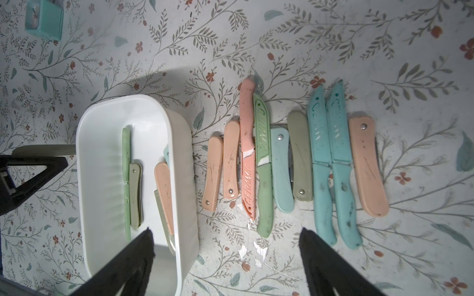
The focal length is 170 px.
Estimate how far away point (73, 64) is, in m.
0.332
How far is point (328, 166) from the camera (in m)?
0.187
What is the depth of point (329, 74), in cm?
19.0
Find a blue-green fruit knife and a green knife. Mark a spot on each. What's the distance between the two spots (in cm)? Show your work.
Blue-green fruit knife: pixel (341, 154), depth ~ 18.2 cm
Green knife: pixel (262, 116), depth ~ 21.1 cm
Offset in the image plane ~ 9.2 cm
Depth offset = 21.1 - 18.2 = 2.9 cm
Distance = sqrt(offset in the image plane**2 + depth offset**2) = sqrt(9.2**2 + 2.9**2) = 9.6 cm
